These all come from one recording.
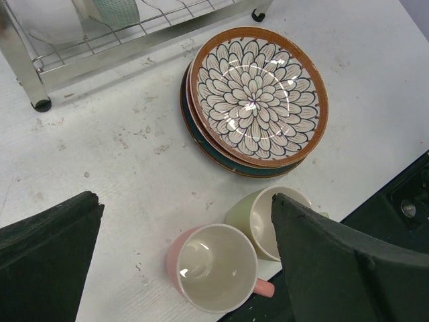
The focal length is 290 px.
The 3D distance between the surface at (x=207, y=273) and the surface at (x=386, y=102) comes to 45.9 centimetres.
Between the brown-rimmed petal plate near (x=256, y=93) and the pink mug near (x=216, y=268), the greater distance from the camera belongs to the brown-rimmed petal plate.
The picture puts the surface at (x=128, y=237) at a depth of 34.9 centimetres.
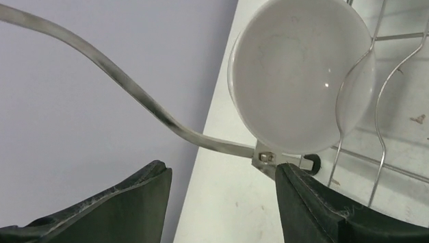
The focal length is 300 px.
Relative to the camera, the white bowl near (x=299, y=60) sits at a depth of 21.7 centimetres.
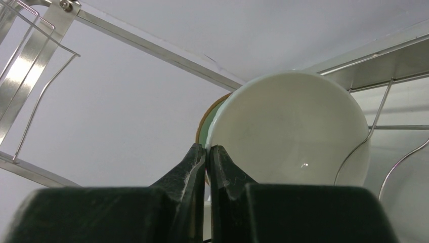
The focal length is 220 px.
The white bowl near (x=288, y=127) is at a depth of 16.3 centimetres.
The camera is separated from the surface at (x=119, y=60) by 63.1 centimetres.
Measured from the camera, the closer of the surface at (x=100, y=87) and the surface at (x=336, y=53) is the surface at (x=336, y=53).
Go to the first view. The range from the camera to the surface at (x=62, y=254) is 10.3 centimetres.
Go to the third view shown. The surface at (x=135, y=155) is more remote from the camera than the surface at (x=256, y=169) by 47.8 centimetres.
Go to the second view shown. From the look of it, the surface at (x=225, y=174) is 49.4 centimetres from the camera.
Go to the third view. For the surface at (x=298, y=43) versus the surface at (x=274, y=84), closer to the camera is the surface at (x=274, y=84).
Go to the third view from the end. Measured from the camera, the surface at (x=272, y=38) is 43.3 centimetres away.
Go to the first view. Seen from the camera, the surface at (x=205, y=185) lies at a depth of 40.0 centimetres.
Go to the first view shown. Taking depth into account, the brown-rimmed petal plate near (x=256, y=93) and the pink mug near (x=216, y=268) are 24.7 centimetres apart.
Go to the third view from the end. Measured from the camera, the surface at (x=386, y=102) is 56.1 centimetres away.
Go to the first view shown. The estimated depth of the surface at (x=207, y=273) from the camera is 35.4 centimetres.
